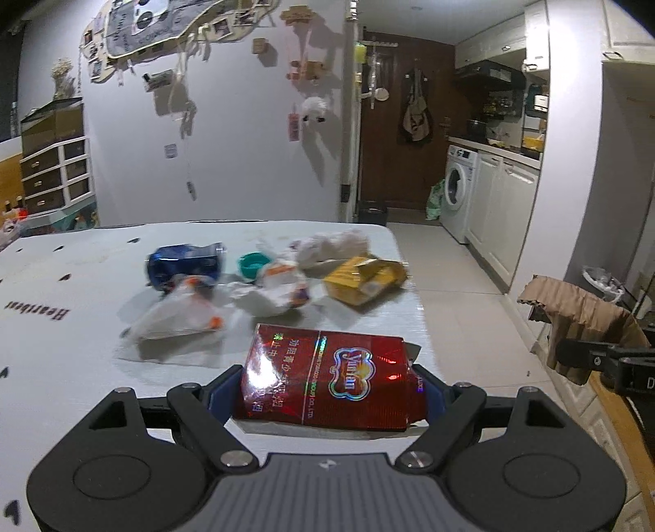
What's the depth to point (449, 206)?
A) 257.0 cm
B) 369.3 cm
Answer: A
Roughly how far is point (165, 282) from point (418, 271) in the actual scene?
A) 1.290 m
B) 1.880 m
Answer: B
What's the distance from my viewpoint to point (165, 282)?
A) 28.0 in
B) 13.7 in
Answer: B
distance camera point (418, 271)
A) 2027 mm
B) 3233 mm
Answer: A
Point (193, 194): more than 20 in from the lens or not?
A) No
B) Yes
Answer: B
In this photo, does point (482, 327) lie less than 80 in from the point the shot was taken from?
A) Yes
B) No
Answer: A
